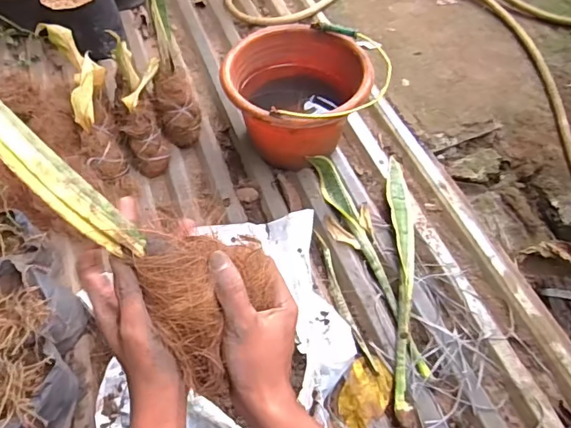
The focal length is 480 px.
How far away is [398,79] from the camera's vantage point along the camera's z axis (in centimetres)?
117.4

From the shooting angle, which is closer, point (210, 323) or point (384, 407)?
point (210, 323)

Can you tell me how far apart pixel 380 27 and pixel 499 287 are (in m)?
0.772

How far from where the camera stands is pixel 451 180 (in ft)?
3.320

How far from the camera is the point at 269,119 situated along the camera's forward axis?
2.740ft

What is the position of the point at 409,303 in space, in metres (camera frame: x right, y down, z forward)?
(0.214, 0.154, 0.834)

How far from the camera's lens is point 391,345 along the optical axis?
0.802 meters

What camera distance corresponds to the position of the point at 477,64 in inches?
48.49

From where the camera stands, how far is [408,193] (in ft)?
3.191

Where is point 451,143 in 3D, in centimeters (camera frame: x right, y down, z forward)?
(37.0, -15.7, 108.0)

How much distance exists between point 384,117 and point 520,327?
0.513 meters

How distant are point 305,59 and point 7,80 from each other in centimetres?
59.7

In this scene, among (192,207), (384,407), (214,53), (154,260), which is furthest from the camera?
(214,53)

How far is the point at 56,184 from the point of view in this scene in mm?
338

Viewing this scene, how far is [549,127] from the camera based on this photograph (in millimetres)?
1124

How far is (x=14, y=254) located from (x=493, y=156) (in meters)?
0.968

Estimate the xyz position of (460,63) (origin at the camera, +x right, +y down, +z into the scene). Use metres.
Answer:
(0.443, -0.383, 1.224)

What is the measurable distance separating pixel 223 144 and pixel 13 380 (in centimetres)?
60.3

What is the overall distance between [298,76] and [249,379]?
784 mm

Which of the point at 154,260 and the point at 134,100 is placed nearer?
the point at 154,260

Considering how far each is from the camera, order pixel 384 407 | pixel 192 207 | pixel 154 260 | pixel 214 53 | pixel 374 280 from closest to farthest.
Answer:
pixel 154 260 < pixel 384 407 < pixel 374 280 < pixel 192 207 < pixel 214 53

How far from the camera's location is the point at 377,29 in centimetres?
128.5

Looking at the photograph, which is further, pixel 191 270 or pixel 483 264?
pixel 483 264
